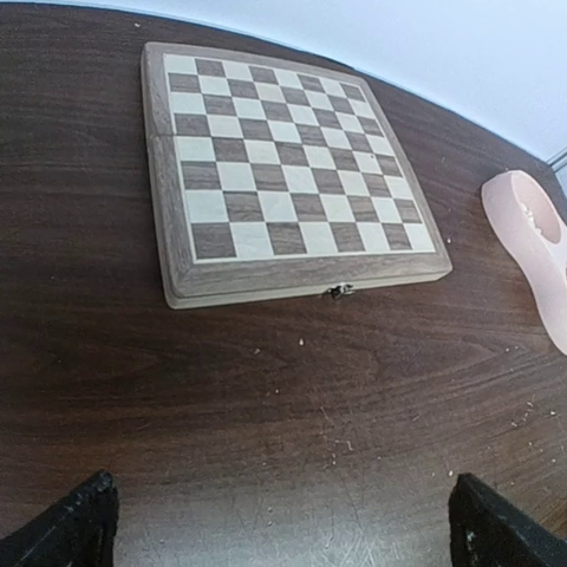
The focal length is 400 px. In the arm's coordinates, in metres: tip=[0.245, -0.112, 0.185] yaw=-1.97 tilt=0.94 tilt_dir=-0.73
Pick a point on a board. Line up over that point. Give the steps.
Board: at (287, 194)
Where the gripper would land: (178, 479)
Gap right in the picture ≈ 0.064 m
Gap up in the picture ≈ 0.231 m
Picture right, in the arm's axes = (cos(yaw), sin(yaw)) = (cos(-1.97), sin(-1.97)) = (-0.389, -0.921)
Picture up, in the arm's axes = (-sin(yaw), cos(yaw)) = (0.921, -0.389)
Move = gap right · picture right + gap up · picture up = 0.064 · (-0.389, -0.921) + 0.231 · (0.921, -0.389) = (0.188, -0.149) m
New position = tip + move = (0.245, -0.112) + (0.188, -0.149) = (0.433, -0.261) m
Distance to move = √(0.188² + (-0.149)²) = 0.240 m
Lined up before moving (within 0.02 m)? 0.240 ≥ 0.02, so no
